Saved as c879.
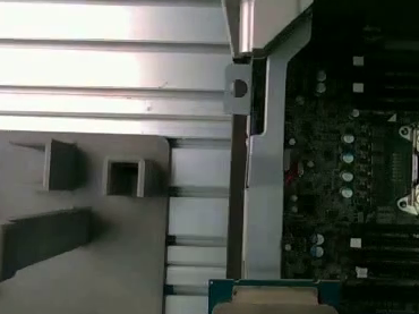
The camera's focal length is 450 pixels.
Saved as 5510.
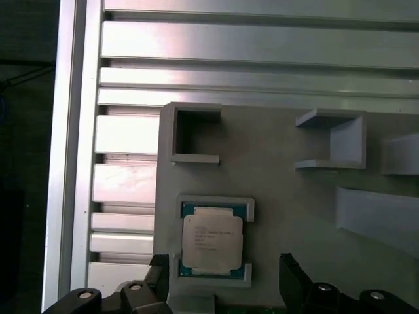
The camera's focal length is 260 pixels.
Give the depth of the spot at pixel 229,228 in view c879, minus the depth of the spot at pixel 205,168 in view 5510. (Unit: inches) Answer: 5.7 inches
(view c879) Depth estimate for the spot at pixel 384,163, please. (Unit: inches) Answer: 13.2 inches
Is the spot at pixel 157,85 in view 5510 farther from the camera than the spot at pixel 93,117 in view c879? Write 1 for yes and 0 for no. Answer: 0
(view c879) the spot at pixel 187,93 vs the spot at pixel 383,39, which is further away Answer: the spot at pixel 187,93
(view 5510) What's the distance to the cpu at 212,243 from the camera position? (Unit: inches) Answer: 7.3 inches
